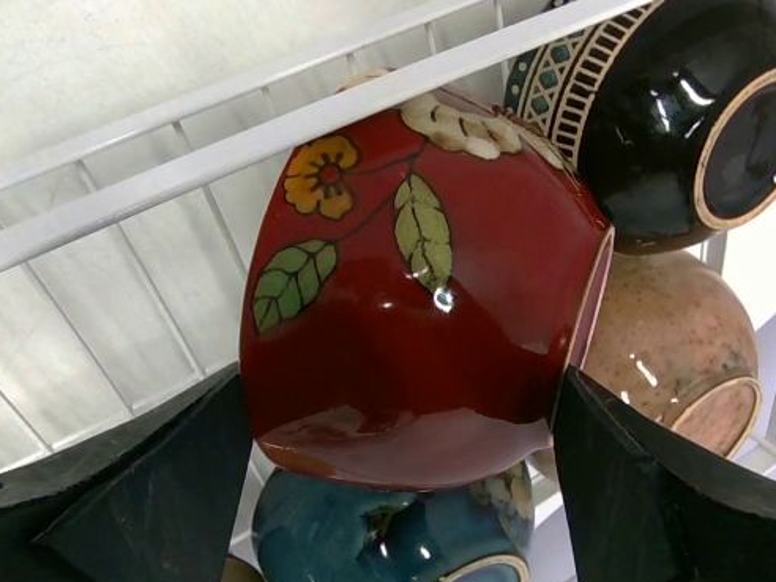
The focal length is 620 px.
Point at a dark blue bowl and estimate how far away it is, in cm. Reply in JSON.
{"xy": [402, 578], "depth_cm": 21.4}
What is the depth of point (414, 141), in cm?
13.1
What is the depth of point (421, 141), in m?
0.131
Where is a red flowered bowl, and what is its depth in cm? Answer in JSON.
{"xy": [434, 248], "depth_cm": 12.4}
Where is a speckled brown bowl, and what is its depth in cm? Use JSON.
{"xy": [672, 346], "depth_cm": 24.8}
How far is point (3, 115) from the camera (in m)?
0.184
